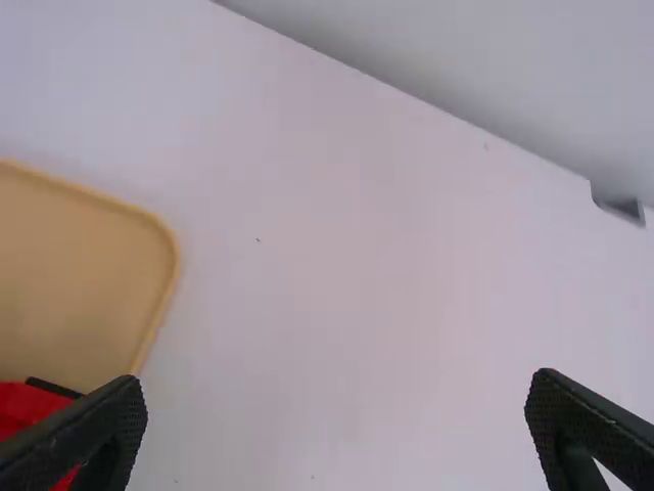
Input: Depth to the surface at [331, 260], please. Report lengths in cm. Don't use digits.
Output: twenty-seven centimetres
Input: Now find how far the surface at [235, 68] is from the surface at [492, 428]. Report lengths in cm. Don't use digits.
Output: thirty-one centimetres
Input: Tell me the distance between the camera and the surface at [619, 303]. Report lengths in cm. Don't use digits.
Output: thirty-four centimetres
Input: Hey, which is nearer the camera, the surface at [235, 68] or the surface at [492, 428]?
Output: the surface at [492, 428]
Input: Can you tell how far the surface at [551, 115] is from the camera (cm)? Don't use digits.
Output: thirty-eight centimetres
